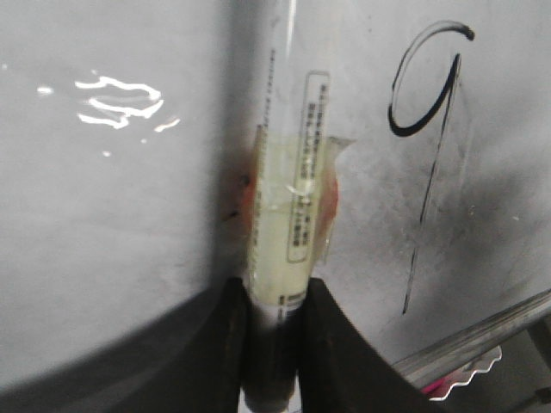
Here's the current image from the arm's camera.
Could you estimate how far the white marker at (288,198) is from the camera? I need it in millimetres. 98 mm
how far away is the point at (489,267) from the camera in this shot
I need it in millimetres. 236 mm
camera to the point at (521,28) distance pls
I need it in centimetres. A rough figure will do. 18 cm
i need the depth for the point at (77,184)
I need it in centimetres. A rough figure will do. 9 cm
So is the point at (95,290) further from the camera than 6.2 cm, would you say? yes
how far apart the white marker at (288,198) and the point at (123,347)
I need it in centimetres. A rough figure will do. 6 cm
